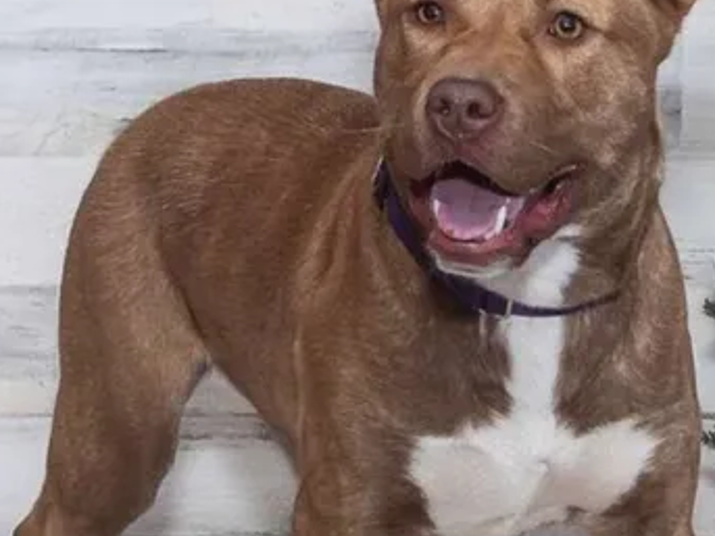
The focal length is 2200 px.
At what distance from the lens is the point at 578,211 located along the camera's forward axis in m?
2.44

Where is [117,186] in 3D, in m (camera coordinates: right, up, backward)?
(-0.33, 0.11, -3.15)

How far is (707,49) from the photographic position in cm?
353

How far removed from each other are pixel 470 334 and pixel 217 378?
1254 millimetres

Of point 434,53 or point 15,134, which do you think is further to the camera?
point 15,134

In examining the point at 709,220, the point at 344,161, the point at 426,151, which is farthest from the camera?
the point at 709,220

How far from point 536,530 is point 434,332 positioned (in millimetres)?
339

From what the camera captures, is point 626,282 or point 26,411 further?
point 26,411

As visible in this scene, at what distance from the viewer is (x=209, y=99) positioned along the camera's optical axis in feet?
10.4

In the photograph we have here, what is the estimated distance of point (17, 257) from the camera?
3.65 m

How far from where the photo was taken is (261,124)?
309 cm

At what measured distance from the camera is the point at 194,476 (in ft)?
12.2

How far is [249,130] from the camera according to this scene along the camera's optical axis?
3.09 meters

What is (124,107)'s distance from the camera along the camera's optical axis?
11.8 ft

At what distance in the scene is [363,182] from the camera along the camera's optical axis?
2.72 m

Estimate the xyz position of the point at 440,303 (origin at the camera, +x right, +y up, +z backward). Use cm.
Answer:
(9, -4, -251)

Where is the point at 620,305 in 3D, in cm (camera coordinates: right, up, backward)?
(31, -4, -256)

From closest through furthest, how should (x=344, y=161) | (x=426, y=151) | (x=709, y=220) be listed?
(x=426, y=151) → (x=344, y=161) → (x=709, y=220)

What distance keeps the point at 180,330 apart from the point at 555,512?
2.29 feet

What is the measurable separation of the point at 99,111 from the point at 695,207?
3.20ft

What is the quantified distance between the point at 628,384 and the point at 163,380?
2.60 feet

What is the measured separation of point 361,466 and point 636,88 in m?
0.54
